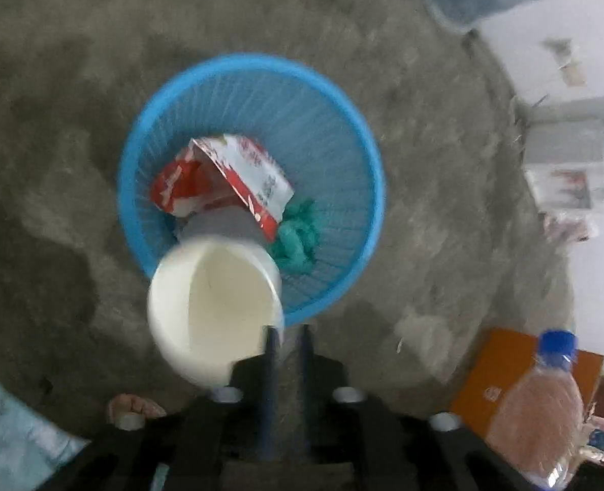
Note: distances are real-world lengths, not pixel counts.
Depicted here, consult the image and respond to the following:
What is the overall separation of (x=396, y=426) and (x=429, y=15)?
3.287 ft

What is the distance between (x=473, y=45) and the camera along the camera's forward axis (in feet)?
2.54

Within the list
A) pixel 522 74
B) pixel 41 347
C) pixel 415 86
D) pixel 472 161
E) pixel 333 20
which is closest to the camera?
pixel 41 347

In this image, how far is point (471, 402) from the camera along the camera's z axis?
29.25 inches

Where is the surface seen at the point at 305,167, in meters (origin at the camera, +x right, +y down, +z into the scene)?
(0.004, -0.098, 0.386)

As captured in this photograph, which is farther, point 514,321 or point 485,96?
point 514,321

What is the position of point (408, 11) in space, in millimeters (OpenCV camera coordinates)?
(292, -628, 629)

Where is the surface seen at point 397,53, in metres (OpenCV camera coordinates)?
(0.225, -0.449, 0.605)

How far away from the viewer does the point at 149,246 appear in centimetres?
22.2

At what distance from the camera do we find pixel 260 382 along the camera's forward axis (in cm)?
7.3

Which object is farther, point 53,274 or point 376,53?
point 376,53

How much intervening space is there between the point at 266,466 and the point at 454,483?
0.63 m

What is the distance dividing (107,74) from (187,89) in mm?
275

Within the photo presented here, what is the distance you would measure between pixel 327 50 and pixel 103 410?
2.482 feet

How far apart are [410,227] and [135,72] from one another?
1.926 ft

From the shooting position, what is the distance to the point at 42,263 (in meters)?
0.33

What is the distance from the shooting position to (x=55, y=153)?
0.33 m

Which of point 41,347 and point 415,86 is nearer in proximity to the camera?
point 41,347

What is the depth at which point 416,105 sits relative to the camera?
0.63 metres

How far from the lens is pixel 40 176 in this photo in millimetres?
322

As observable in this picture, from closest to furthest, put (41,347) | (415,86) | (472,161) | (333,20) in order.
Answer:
(41,347), (333,20), (415,86), (472,161)

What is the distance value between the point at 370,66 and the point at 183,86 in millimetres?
495

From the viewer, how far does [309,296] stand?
30.0 cm
